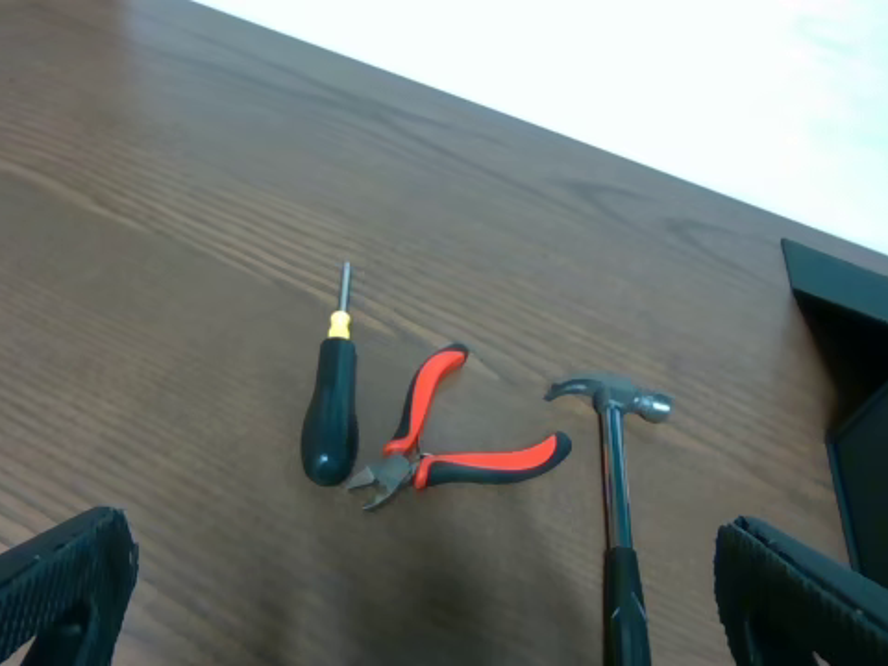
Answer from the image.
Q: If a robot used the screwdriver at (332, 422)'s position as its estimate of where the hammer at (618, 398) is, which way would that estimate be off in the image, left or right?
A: left
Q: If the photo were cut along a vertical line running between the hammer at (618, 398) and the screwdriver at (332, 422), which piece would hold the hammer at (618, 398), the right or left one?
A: right
